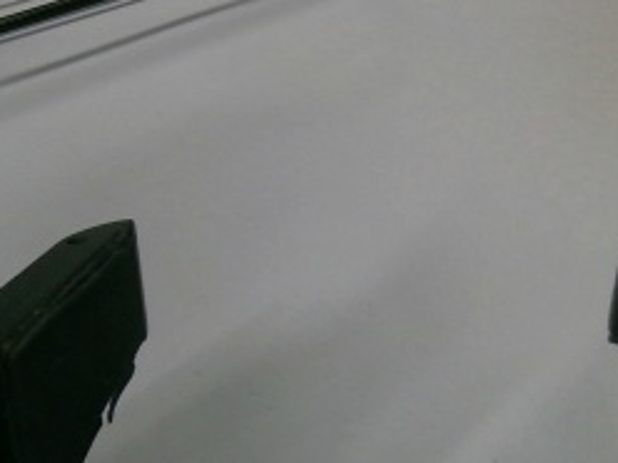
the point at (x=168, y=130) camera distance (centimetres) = 17.1
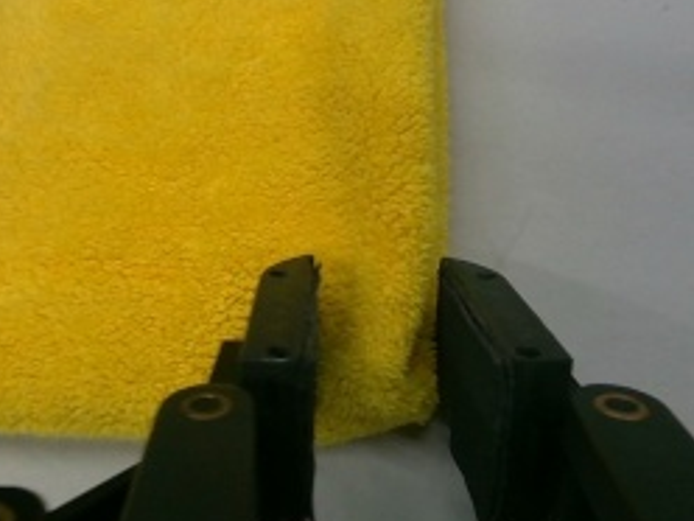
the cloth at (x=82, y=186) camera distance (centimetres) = 13.0
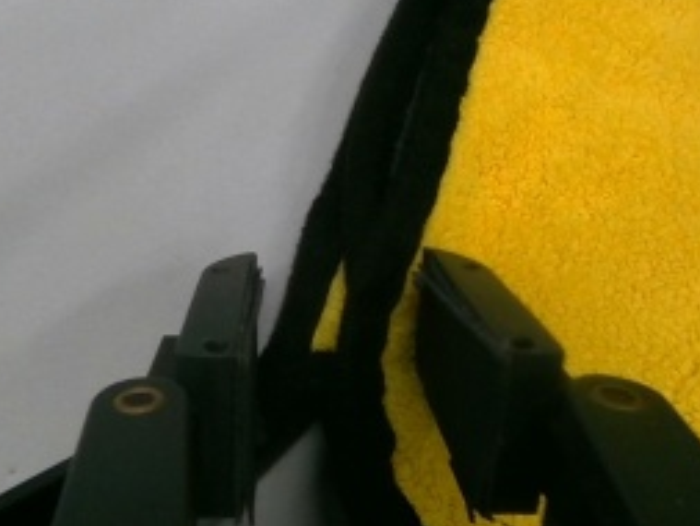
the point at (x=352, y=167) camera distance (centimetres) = 11.5
